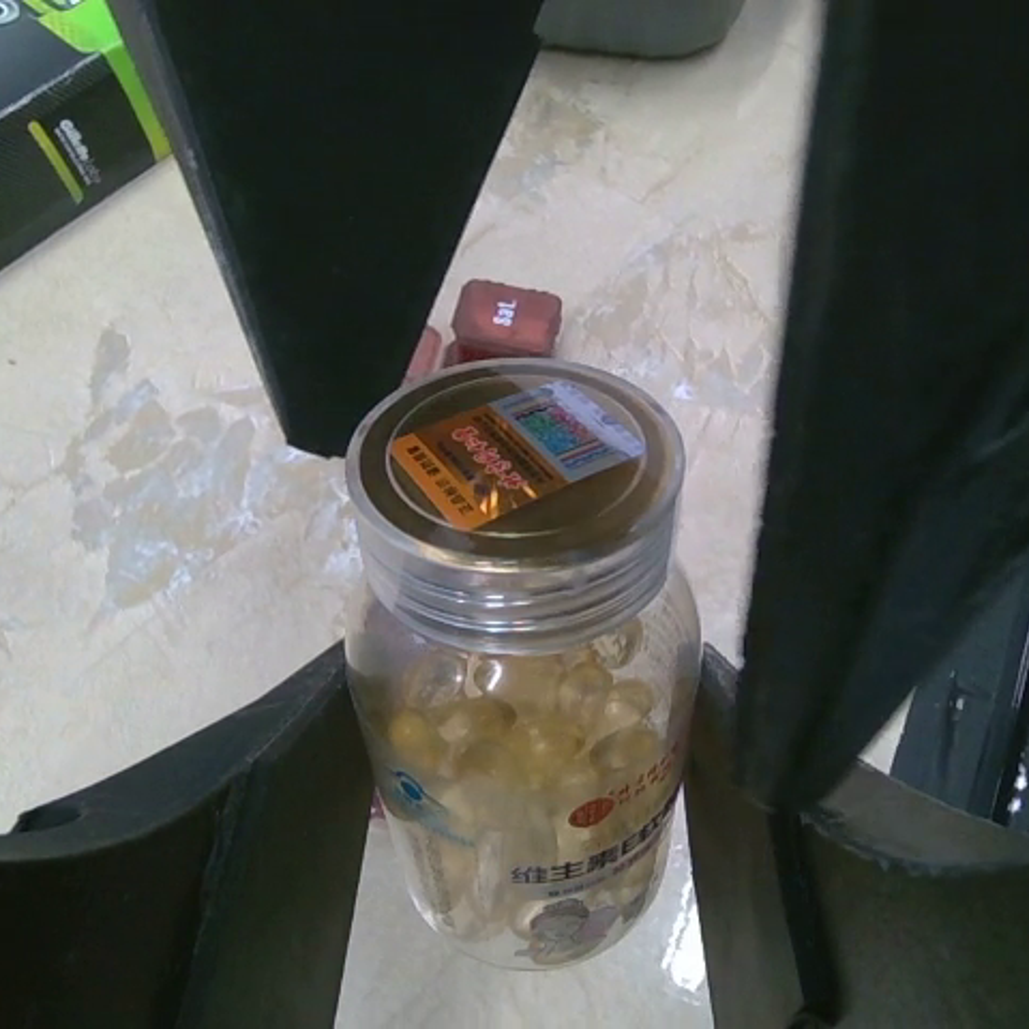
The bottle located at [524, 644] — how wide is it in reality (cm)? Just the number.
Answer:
5
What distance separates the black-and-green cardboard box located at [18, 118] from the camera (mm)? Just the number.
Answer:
301
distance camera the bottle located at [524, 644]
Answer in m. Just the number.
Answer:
0.10
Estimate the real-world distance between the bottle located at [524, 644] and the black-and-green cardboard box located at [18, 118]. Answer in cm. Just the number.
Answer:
33
